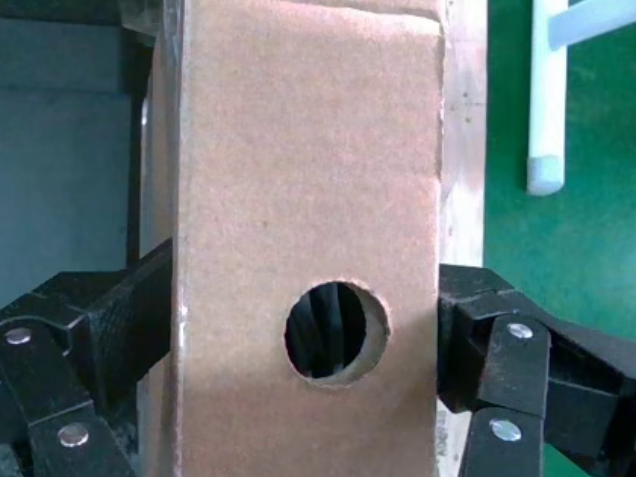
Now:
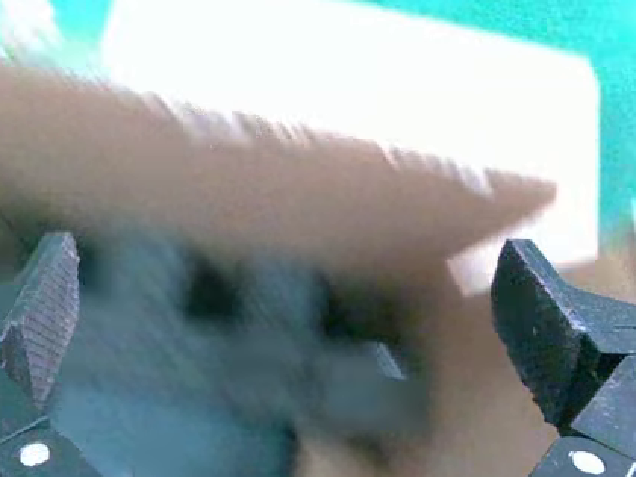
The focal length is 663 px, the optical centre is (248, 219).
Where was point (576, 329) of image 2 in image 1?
on the gripper
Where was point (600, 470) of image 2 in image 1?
on the gripper
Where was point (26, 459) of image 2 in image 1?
on the gripper
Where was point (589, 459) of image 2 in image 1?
on the gripper
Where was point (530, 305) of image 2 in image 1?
on the gripper
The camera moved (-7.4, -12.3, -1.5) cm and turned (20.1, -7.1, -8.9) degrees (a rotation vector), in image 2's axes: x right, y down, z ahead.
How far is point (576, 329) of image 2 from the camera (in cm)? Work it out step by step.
Same point in image 1: it moves with the camera, so can't triangulate
Depth by eye ≈ 11.3 cm
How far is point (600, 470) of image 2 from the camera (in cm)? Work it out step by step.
Same point in image 1: it moves with the camera, so can't triangulate
Depth by eye ≈ 8.0 cm
